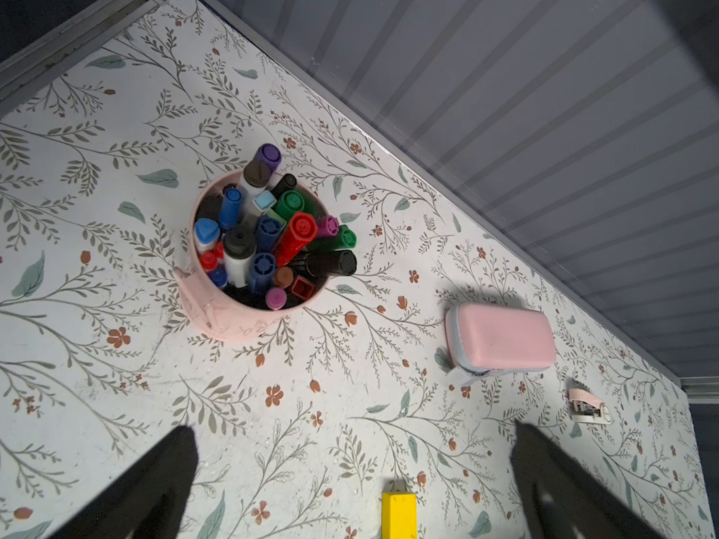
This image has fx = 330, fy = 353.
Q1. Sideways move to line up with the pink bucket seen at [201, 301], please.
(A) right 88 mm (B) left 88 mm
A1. (B)

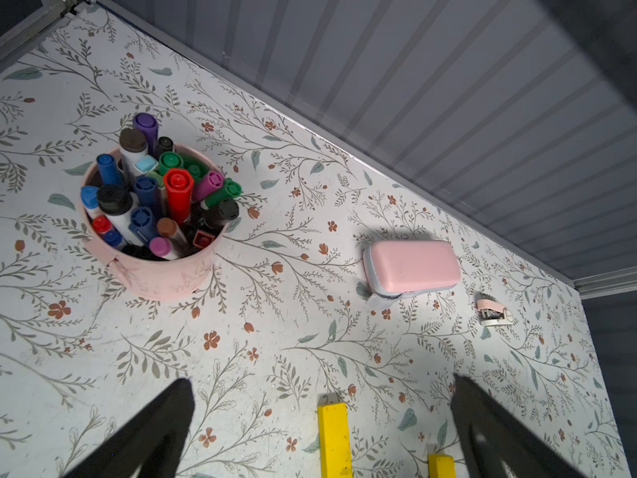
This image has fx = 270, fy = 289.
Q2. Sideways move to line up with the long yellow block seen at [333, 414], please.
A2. right 13 mm

